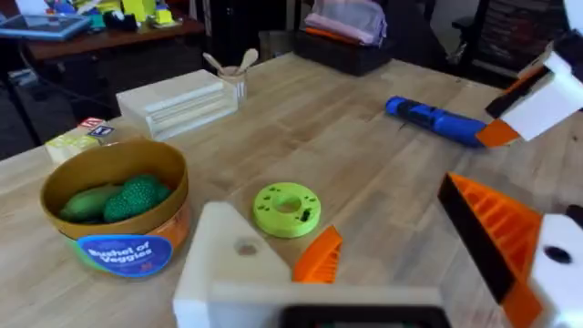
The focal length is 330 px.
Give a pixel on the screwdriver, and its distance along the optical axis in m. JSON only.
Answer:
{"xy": [436, 120], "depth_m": 0.613}

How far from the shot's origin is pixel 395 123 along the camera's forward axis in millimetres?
651

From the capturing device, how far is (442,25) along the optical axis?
2035 millimetres

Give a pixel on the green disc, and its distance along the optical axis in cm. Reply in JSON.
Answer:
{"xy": [287, 209], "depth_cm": 44.1}

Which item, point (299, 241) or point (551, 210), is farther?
point (551, 210)

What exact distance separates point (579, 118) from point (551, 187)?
30.7cm

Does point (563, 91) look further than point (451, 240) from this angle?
No

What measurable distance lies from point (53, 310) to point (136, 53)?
2.770 meters

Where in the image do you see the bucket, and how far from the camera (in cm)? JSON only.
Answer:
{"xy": [117, 216], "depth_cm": 30.3}

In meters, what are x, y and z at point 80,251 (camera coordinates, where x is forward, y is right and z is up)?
(0.314, -0.197, -0.079)

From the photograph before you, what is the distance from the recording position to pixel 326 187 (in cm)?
49.2

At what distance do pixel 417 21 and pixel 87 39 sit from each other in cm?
142.3

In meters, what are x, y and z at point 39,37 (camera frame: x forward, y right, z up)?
(1.145, -0.861, 0.447)

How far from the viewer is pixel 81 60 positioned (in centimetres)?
123.0

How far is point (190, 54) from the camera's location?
2704 mm

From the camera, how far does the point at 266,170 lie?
1.691 feet

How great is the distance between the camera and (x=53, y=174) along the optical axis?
338mm

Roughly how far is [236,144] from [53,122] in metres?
1.973

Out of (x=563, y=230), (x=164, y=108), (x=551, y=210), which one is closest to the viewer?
(x=563, y=230)

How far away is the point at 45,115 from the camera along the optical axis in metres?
2.066
